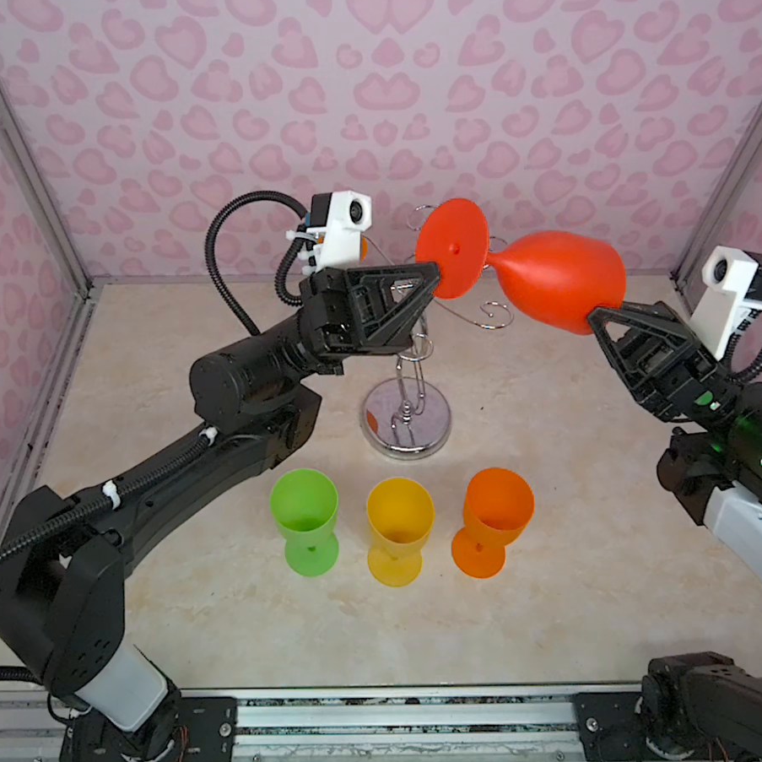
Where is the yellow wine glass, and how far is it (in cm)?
(401, 513), 81.3 cm
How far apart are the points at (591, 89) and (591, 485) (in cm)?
60.9
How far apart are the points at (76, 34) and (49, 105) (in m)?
0.135
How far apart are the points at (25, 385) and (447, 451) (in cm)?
72.8
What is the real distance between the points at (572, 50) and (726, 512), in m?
0.694
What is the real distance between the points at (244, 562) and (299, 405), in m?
0.407
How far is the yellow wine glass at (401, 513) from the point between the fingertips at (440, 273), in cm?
43.2
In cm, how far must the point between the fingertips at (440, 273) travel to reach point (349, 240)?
9.2
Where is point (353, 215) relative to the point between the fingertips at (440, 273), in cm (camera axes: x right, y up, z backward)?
-6.6, 5.4, -5.3
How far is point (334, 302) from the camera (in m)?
0.507
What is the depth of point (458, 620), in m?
0.833
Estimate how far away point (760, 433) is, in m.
0.509
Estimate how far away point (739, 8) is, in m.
0.883
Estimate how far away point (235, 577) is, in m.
0.872
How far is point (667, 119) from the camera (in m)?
1.019
